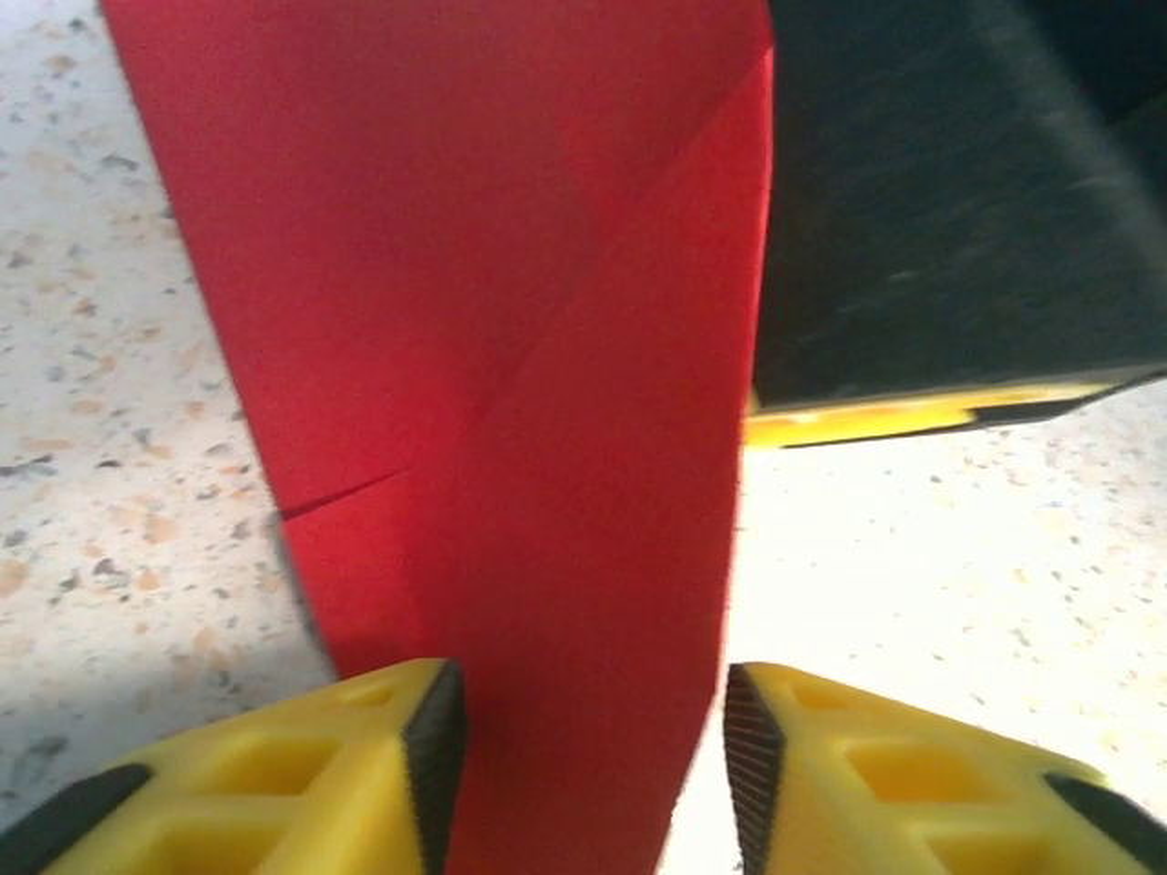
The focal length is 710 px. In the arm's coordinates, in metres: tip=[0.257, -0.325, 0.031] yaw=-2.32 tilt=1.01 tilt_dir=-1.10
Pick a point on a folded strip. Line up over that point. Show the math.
Folded strip: pixel (549, 365)
Where the gripper would land: (585, 698)
Gap right in the picture ~ -0.018 m
Gap up in the picture ~ 0.035 m
Picture right, in the arm's axes = (cos(yaw), sin(yaw)) = (cos(-2.32), sin(-2.32)) = (-0.681, -0.732)
Picture up, in the arm's axes = (-sin(yaw), cos(yaw)) = (0.732, -0.681)
Move = gap right * picture right + gap up * picture up = -0.018 * (-0.681, -0.732) + 0.035 * (0.732, -0.681) = (0.038, -0.011) m
Goal = tip + move = (0.257, -0.325) + (0.038, -0.011) = (0.295, -0.336) m
Length of the move = sqrt(0.038**2 + (-0.011)**2) = 0.040 m
Lined up to begin with (within 0.02 m)? 0.040 >= 0.02, so no
